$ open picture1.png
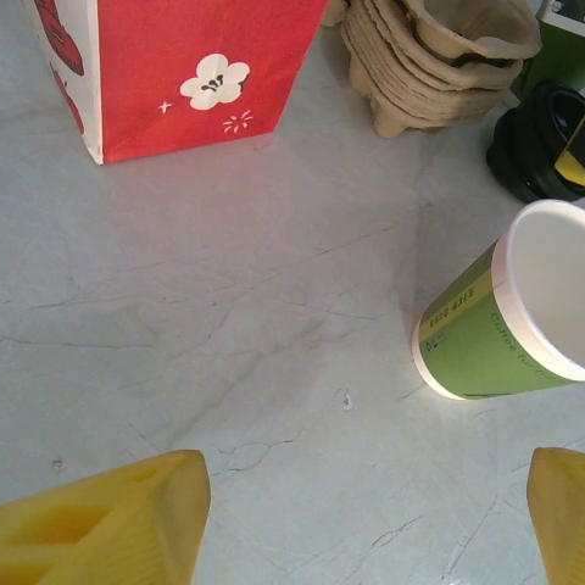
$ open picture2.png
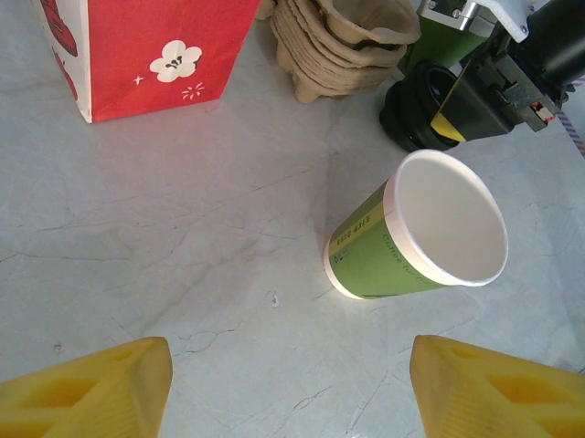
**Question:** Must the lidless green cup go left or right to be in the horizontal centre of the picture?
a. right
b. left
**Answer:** b

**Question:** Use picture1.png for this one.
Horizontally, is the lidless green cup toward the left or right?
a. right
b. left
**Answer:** a

